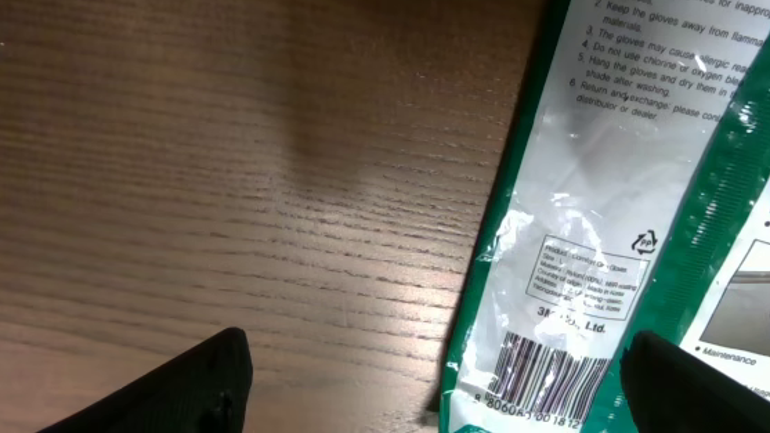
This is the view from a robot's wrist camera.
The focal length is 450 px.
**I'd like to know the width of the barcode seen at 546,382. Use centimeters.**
3.6 centimeters

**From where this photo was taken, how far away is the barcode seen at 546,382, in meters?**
0.158 meters

